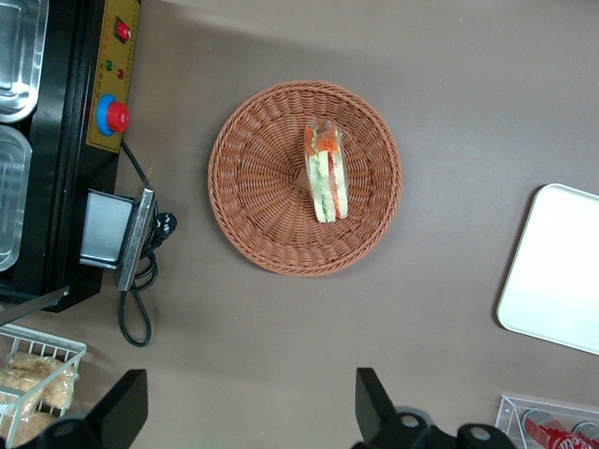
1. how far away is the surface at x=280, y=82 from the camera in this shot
Somewhere near 58.7 cm.
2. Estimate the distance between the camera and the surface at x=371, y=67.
Close to 59.2 cm.
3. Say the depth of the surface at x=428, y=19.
About 59.0 cm.
